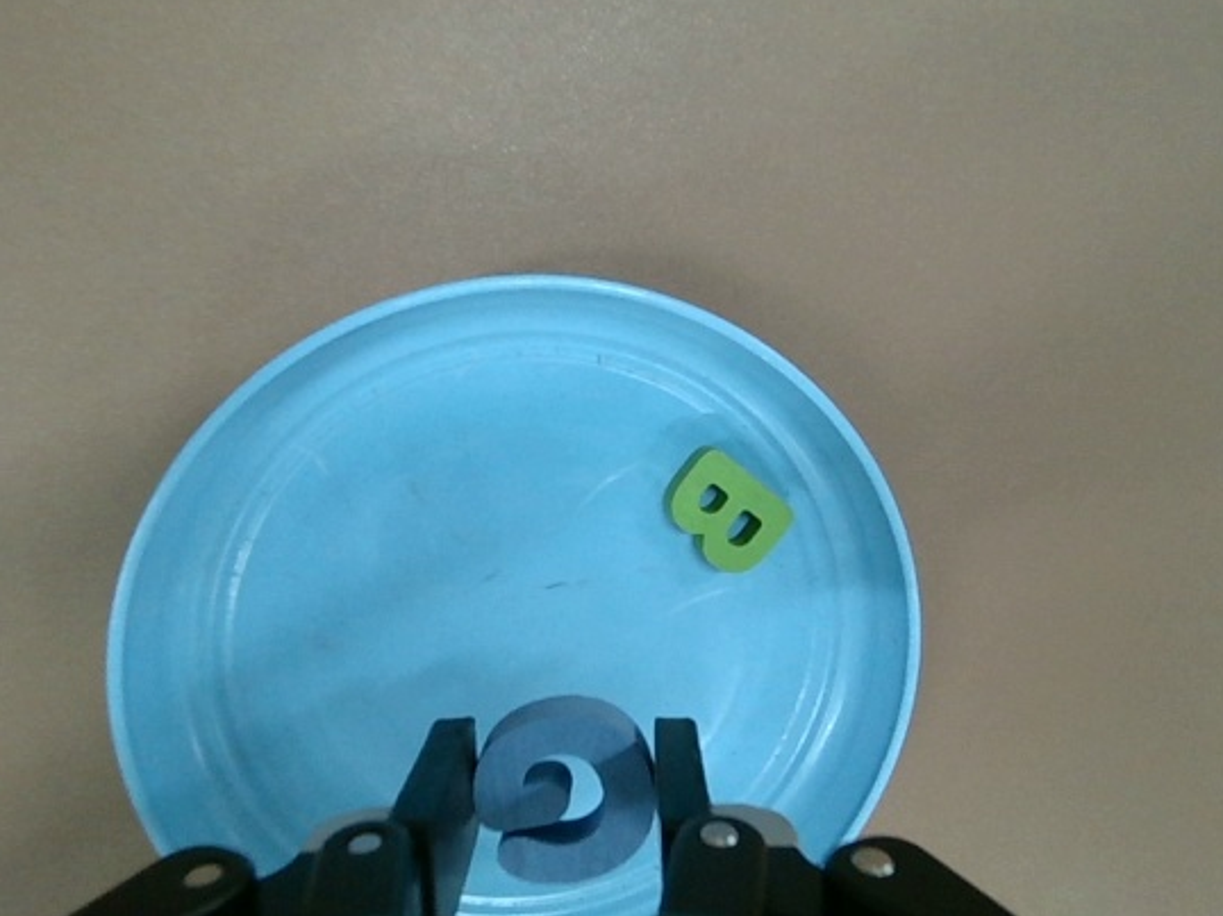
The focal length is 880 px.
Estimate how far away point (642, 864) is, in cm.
24.7
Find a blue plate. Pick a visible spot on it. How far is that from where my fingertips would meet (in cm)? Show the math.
Where the fingertips would meet: pixel (563, 769), depth ≈ 16.4 cm
Blue plate: pixel (417, 530), depth ≈ 22.3 cm
Forward = object depth − fingertip depth = 22.3 − 16.4 = 5.9 cm
Right of the fingertips ≈ -4.1 cm
Down from the fingertips ≈ -3.9 cm
Straight-line distance = √(forward² + right² + down²) = √(5.9² + (-4.1)² + (-3.9)²) = 8.2 cm
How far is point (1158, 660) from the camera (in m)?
0.269
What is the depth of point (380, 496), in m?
0.219
